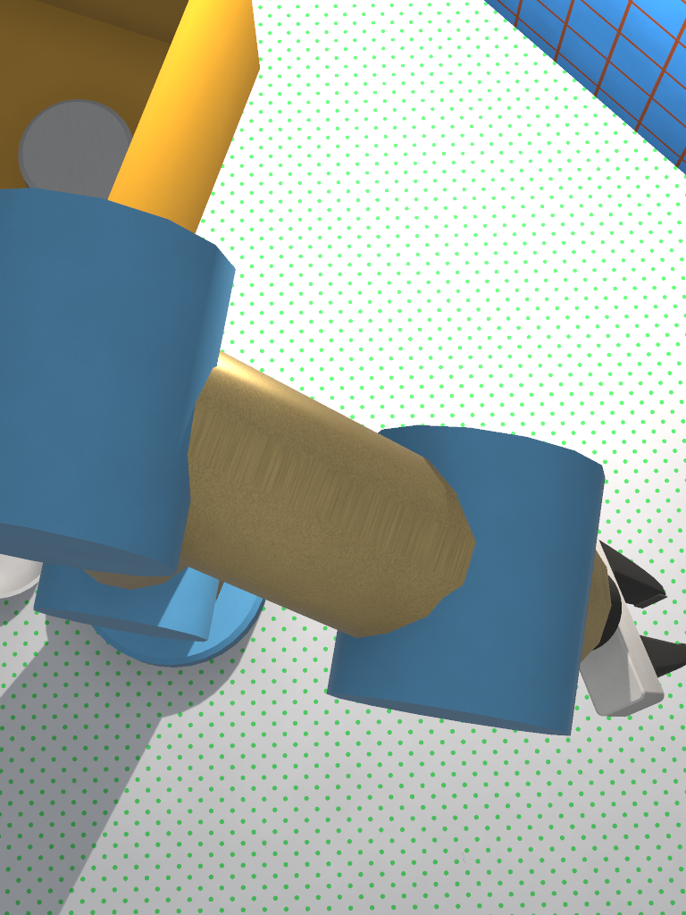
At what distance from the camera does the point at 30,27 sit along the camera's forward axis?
1.095m

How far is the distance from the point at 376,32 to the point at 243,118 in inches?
4.87

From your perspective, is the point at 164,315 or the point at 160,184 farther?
the point at 160,184

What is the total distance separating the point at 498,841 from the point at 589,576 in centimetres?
43.7

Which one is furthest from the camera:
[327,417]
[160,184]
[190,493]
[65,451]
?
[160,184]

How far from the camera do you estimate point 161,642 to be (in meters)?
0.965

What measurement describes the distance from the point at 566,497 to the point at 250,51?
1.925 feet

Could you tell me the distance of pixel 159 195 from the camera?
926 millimetres

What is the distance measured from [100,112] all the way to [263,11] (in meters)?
0.159

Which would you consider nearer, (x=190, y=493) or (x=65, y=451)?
(x=65, y=451)

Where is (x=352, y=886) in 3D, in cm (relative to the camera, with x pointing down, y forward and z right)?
(29.0, 96.6, 0.6)

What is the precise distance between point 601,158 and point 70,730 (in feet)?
1.874

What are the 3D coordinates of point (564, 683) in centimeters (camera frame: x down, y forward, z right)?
(9.0, 56.6, 8.8)

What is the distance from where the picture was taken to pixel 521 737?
0.986 metres

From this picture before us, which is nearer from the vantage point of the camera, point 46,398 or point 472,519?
point 46,398

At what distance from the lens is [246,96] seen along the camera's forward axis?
107.6 cm

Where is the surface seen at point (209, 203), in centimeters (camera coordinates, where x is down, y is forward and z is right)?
(-19.0, 106.8, -10.0)

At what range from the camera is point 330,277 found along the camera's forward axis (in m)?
1.056

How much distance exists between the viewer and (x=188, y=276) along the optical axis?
48.0 centimetres

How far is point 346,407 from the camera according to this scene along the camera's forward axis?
1035 mm

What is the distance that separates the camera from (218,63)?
96.1 cm

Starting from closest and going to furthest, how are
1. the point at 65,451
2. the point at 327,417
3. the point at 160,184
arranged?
the point at 65,451 < the point at 327,417 < the point at 160,184

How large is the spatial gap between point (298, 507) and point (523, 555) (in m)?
0.100
